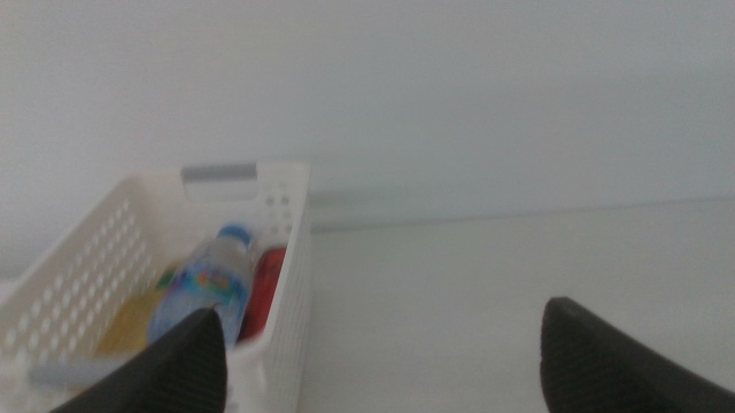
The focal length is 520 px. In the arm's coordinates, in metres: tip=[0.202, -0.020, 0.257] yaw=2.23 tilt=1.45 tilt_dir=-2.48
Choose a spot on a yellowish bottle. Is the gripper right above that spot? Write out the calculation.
Yellowish bottle: at (137, 324)
Spot straight below the gripper: below the image
Offset right in the image ≈ -0.212 m
Offset up in the image ≈ 0.259 m
Image right, in the arm's axes = (cos(yaw), sin(yaw)) = (cos(2.23), sin(2.23)) = (-0.612, 0.790)
Image up, in the arm's axes = (-sin(yaw), cos(yaw)) = (-0.790, -0.612)
Move = offset right · image right + offset up · image up = -0.212 · (-0.612, 0.790) + 0.259 · (-0.790, -0.612) = (-0.075, -0.326) m
Goal = tip + move = (0.202, -0.020) + (-0.075, -0.326) = (0.127, -0.346) m
Distance to move = √((-0.075)² + (-0.326)²) = 0.335 m
Lined up (within 0.02 m)? 0.335 ≥ 0.02, so no
